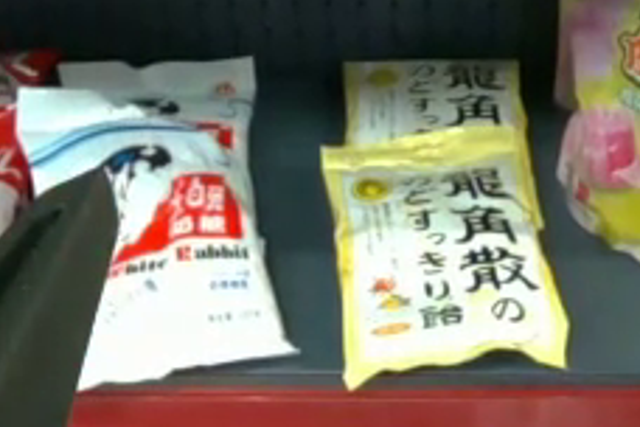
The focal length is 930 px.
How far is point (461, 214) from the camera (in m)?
0.566
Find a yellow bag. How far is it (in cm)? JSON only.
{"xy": [450, 293], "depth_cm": 52.8}
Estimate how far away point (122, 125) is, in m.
0.556
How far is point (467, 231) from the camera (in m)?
0.557
